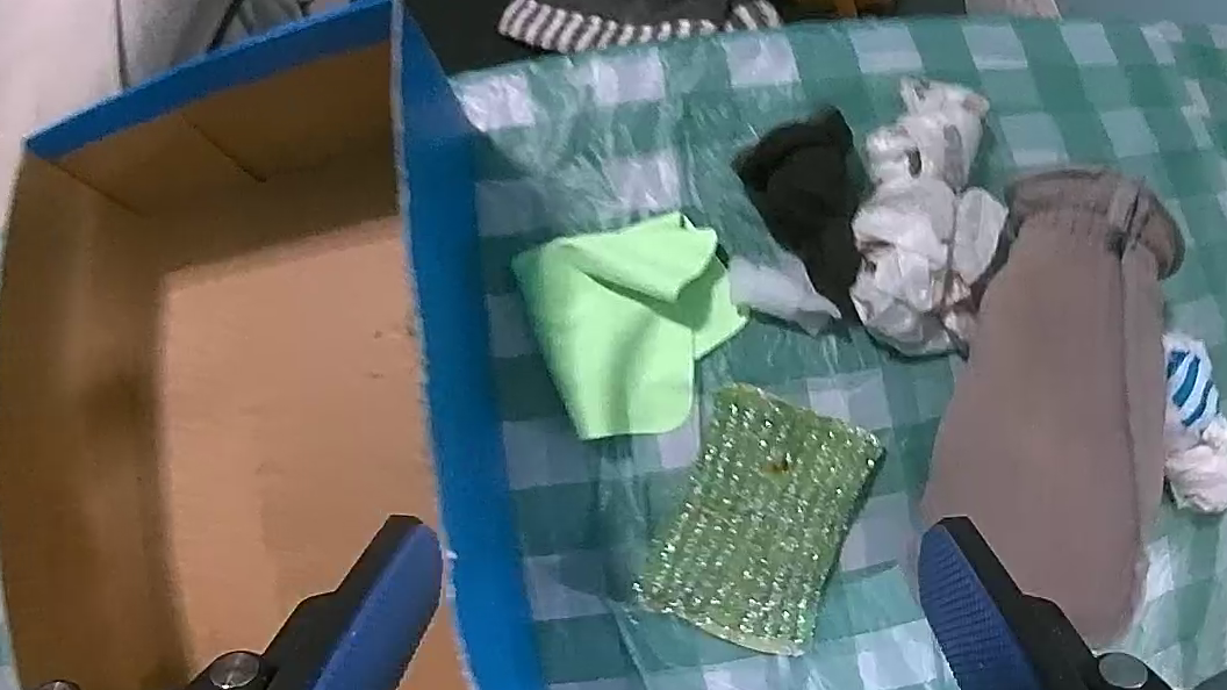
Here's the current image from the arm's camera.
A gripper closing on the light green cloth at (636, 304) needs an opening of about 0.09 m.
Along the camera's viewing axis, the light green cloth at (636, 304) is 0.32 m out.
The picture puts the cardboard box at (216, 404) at a depth of 0.32 m.
